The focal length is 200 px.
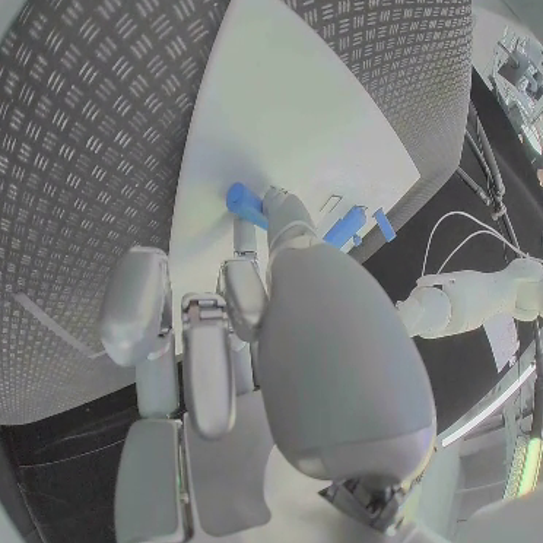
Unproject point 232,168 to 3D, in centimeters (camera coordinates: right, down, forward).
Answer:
(-2.1, -4.4, 10.0)

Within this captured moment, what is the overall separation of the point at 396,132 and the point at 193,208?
0.190m

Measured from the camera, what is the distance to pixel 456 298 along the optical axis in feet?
0.931

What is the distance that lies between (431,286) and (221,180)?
0.408 meters

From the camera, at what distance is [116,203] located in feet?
0.262

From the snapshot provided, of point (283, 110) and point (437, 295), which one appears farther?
point (437, 295)

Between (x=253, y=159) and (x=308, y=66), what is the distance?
49 mm

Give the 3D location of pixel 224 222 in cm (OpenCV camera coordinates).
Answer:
(-3.2, -2.6, 13.1)

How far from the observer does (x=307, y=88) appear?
3.20 inches

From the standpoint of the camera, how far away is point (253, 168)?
108 millimetres

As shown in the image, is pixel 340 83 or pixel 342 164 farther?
pixel 342 164

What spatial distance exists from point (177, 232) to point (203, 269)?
4.9 centimetres

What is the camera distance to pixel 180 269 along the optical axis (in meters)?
0.143

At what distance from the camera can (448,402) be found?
75.5 centimetres

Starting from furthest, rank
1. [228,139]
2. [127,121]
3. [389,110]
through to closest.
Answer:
[389,110] → [228,139] → [127,121]

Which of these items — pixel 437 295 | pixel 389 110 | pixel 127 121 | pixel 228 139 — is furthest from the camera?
pixel 437 295

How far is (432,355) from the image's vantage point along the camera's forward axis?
0.840m

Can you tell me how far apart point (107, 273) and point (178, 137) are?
0.088 m

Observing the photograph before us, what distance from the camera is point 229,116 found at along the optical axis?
7.7 centimetres

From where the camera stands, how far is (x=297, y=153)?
11.5 cm

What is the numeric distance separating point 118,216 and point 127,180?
0.066ft

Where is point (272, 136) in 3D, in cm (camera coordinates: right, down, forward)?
(0.0, -5.8, 9.6)

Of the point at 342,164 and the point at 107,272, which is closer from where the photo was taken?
the point at 107,272
